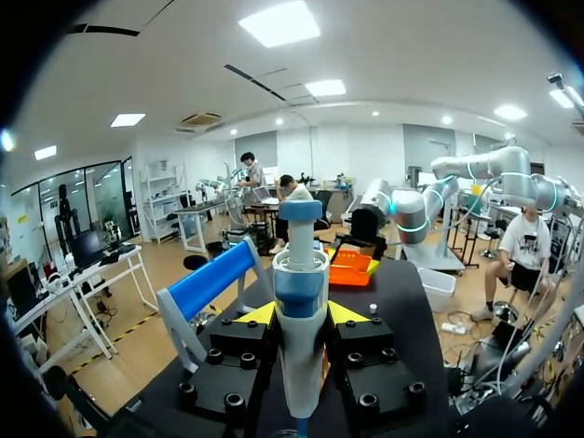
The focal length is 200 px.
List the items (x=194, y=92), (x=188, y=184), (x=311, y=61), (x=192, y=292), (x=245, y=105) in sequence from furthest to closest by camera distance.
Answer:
(x=188, y=184)
(x=245, y=105)
(x=194, y=92)
(x=311, y=61)
(x=192, y=292)

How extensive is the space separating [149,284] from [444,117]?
5967 mm

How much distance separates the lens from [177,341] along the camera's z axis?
313 millimetres

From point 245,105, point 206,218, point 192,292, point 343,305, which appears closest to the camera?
point 192,292

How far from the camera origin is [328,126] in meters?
5.038

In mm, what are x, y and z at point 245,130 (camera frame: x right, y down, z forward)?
(-1371, -2607, 5264)

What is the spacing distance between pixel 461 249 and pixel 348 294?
299.6 cm

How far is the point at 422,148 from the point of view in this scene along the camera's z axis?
4.347 metres

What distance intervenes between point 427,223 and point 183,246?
13.195 ft

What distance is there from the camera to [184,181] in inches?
179.11

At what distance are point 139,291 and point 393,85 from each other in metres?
4.534

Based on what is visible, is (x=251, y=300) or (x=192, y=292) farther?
(x=251, y=300)

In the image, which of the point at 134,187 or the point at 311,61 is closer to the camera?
the point at 311,61

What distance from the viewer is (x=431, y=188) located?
2.065ft

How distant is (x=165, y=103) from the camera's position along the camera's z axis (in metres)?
2.308

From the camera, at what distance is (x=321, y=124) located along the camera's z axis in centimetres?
507.4

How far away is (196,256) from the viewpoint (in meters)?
1.517

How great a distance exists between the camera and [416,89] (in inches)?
90.20

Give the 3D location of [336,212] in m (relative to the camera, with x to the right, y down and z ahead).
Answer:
(0.958, -0.133, 4.177)

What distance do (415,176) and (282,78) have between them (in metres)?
4.022

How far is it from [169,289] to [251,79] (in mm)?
2907

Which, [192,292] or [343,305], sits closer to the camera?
[192,292]

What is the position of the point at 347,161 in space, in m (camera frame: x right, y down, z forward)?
(1.516, -1.584, 5.118)
